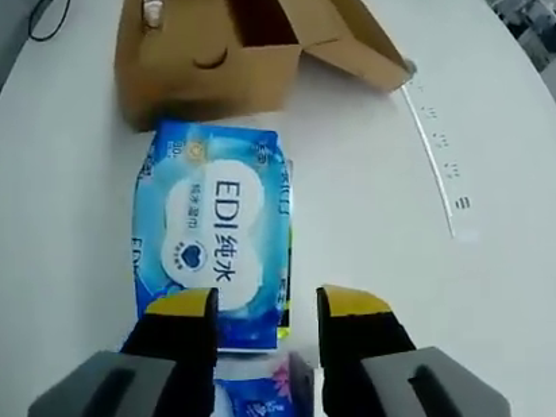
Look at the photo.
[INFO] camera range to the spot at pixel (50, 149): 228 millimetres
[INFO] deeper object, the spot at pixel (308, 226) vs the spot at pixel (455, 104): the spot at pixel (455, 104)
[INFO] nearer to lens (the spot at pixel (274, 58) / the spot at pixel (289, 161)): the spot at pixel (274, 58)
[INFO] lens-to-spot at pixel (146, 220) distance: 197 millimetres
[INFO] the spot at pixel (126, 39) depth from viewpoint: 203 millimetres
